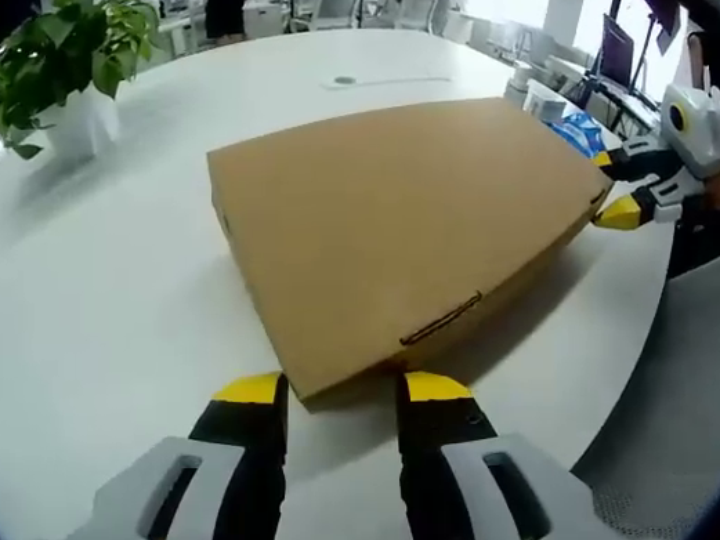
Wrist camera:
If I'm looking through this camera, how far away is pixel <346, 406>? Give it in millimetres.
167 mm.

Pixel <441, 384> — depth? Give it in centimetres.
10.0 cm.

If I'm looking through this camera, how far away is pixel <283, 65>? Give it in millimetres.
505 mm.

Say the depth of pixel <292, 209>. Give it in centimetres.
12.9 cm.

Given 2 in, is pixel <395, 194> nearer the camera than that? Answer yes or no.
No.

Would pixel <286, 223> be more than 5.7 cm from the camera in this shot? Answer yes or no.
Yes.

